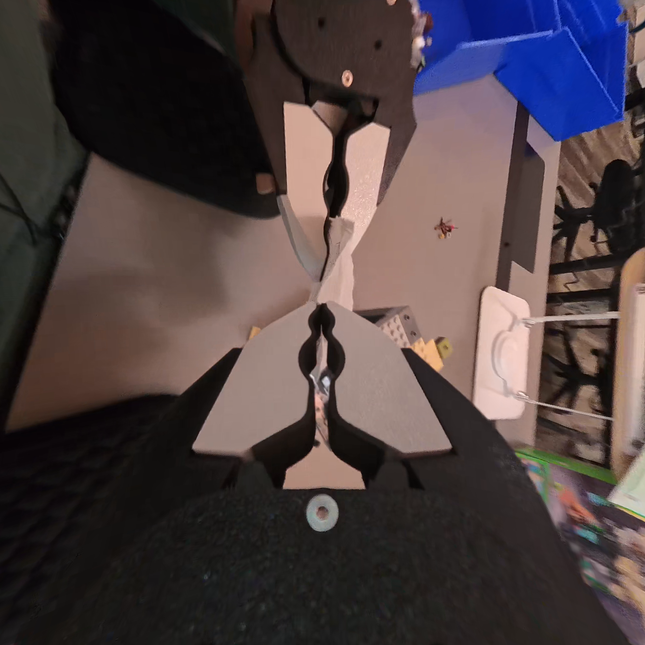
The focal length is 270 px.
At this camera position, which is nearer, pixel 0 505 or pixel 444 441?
pixel 444 441

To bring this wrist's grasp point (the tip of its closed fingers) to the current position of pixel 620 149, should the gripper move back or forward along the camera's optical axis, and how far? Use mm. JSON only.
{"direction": "forward", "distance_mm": 3031}

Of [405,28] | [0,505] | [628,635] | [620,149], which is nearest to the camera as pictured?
[405,28]

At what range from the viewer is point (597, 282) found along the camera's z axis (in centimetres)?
263.1

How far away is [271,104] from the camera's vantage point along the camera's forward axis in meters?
0.129

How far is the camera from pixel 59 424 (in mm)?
186

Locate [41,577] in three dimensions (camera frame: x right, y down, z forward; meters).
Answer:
(-0.179, 0.163, 0.173)

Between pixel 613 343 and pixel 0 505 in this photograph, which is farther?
pixel 613 343

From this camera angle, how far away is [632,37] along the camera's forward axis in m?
3.334

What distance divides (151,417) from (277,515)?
0.202m

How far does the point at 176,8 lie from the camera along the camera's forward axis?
23.1 centimetres

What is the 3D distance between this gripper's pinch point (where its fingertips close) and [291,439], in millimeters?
85

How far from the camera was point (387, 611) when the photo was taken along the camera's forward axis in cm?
3.9

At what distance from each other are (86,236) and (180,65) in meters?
0.156

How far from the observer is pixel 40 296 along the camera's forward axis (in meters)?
0.191

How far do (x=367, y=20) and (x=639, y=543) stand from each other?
25.15 inches

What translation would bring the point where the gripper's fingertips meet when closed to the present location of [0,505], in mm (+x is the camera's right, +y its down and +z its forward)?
(-196, 120, 20)

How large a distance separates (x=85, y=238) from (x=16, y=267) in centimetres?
4.6

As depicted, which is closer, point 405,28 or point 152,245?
point 405,28

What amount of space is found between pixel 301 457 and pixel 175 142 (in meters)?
0.253

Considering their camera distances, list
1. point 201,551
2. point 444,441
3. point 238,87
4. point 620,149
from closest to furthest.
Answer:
point 201,551 < point 444,441 < point 238,87 < point 620,149

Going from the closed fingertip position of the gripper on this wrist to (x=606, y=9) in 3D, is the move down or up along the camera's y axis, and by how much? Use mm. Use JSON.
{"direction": "up", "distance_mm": 602}

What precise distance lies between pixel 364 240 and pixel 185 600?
33.5 centimetres

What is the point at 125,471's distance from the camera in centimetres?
6.0

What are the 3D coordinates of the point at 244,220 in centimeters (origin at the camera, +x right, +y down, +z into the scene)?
(-7.5, -9.8, 26.0)

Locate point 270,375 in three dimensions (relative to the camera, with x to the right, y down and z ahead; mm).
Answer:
(-16, 16, 84)

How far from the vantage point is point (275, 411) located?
0.239ft
